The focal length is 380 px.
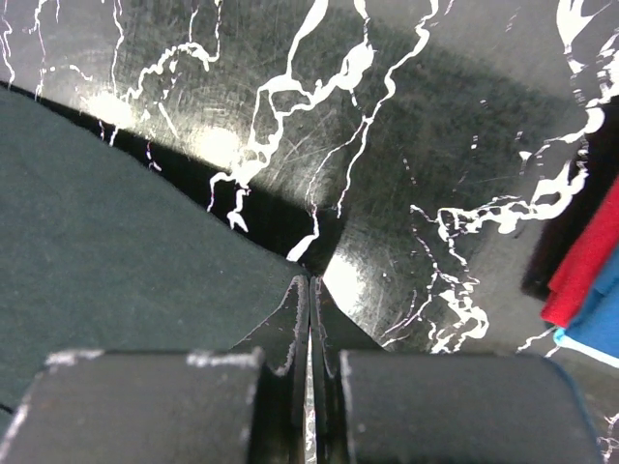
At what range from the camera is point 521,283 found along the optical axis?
0.182 meters

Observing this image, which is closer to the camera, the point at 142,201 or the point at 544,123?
the point at 544,123

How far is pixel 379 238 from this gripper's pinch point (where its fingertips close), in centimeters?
5.6

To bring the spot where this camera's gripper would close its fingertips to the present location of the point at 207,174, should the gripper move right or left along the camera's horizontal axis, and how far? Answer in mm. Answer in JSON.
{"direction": "left", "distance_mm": 53}

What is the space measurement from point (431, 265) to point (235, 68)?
0.442 feet

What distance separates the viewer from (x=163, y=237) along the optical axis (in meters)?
0.211

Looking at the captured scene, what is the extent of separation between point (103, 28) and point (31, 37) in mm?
42

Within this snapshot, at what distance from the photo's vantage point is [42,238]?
0.228m

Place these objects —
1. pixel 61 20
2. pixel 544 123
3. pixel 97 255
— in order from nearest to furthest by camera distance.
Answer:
pixel 544 123 < pixel 61 20 < pixel 97 255

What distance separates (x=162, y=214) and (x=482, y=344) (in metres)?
0.184

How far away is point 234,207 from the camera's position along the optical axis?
0.199 metres

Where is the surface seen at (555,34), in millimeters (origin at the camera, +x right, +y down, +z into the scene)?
(98, -82, 151)

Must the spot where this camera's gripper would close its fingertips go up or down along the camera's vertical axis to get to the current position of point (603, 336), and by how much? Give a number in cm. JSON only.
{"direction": "down", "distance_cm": 2.1}

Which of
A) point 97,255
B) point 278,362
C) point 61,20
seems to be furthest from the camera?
point 97,255

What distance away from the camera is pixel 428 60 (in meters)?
0.163

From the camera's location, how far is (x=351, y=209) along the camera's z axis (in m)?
0.188

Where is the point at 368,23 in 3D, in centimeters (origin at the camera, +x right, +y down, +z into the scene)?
(2.4, -9.2, 16.3)

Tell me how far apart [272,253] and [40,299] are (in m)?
0.163

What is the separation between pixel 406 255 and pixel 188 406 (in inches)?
6.60

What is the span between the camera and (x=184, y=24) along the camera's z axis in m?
0.178

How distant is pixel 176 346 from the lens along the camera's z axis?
0.749ft

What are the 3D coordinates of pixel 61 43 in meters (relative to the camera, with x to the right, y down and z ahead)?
(-0.129, -0.098, 0.191)

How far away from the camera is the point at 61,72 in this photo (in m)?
0.196

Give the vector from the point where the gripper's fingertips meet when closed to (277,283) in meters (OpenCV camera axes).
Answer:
(-0.017, 0.006, 0.052)

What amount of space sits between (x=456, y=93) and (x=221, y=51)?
0.110 metres

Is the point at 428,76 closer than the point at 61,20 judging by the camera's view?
Yes

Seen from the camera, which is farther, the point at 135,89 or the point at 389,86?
the point at 135,89
